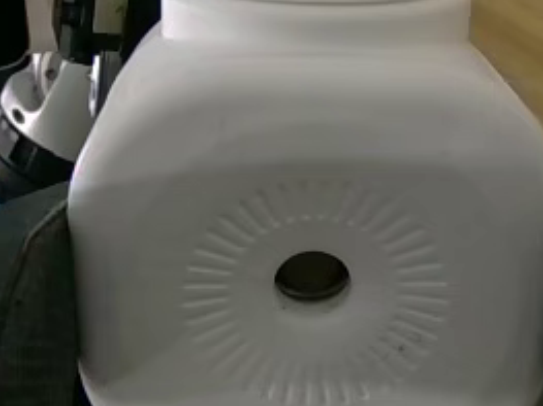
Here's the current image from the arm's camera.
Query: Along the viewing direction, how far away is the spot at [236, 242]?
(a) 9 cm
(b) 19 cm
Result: a
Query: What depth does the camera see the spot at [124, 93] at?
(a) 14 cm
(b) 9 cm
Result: b
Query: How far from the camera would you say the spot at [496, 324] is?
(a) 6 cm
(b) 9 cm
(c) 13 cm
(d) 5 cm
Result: b
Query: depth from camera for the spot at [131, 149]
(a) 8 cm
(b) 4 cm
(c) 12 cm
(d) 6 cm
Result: a
